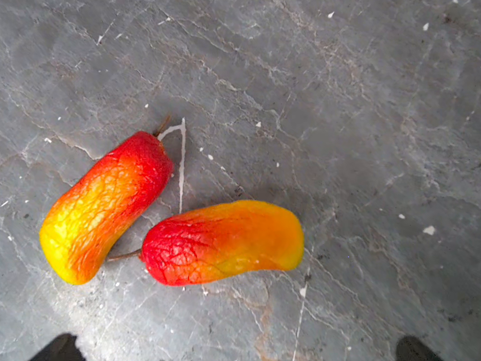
| the red-and-yellow fruit at 97,210 width estimate | 3.3 cm |
